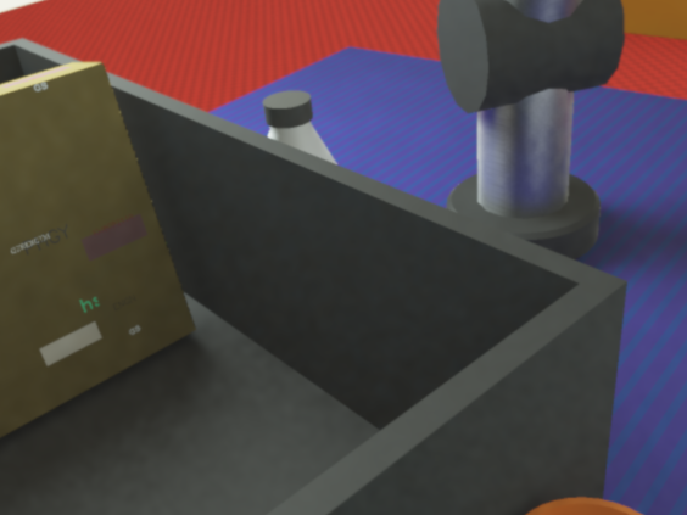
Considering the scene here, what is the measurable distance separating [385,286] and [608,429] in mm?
130

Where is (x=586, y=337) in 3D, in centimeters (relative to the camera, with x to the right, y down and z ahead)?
(9.2, 3.0, 29.5)

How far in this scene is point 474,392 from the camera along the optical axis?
0.258 metres

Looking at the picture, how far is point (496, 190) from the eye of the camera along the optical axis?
61.4 cm

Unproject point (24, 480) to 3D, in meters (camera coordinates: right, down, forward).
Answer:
(-0.193, 0.135, 0.476)

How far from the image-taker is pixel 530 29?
52.6 cm

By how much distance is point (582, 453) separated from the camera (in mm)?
332

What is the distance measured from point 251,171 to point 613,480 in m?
0.271

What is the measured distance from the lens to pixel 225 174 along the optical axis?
49.2 cm

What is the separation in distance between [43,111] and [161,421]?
207 mm

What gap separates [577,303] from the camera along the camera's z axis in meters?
0.293

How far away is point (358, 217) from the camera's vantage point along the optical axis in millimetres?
400

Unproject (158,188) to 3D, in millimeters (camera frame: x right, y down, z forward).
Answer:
(-136, -51, 582)

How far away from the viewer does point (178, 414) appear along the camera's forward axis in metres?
0.512

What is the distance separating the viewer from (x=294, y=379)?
20.85 inches
